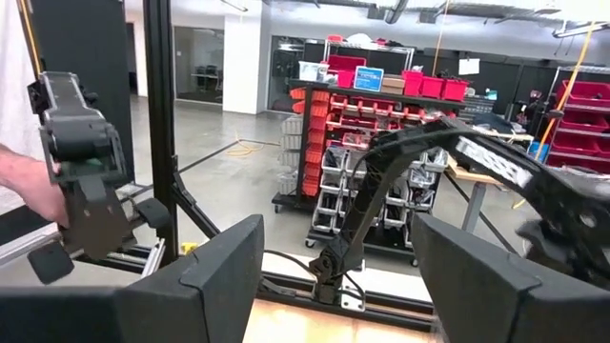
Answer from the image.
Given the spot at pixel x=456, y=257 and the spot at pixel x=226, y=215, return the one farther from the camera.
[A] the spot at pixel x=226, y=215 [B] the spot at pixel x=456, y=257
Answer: [A] the spot at pixel x=226, y=215
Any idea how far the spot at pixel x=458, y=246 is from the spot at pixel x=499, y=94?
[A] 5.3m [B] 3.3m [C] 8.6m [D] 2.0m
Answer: [A] 5.3m
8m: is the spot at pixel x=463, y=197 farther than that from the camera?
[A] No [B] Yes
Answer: [A] No
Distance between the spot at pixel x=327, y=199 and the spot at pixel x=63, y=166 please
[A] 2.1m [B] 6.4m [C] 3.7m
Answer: [A] 2.1m
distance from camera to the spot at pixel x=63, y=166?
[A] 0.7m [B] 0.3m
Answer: [B] 0.3m
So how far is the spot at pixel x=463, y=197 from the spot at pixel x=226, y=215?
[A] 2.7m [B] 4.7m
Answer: [A] 2.7m
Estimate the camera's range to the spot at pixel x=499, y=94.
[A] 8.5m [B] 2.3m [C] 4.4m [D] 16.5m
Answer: [C] 4.4m
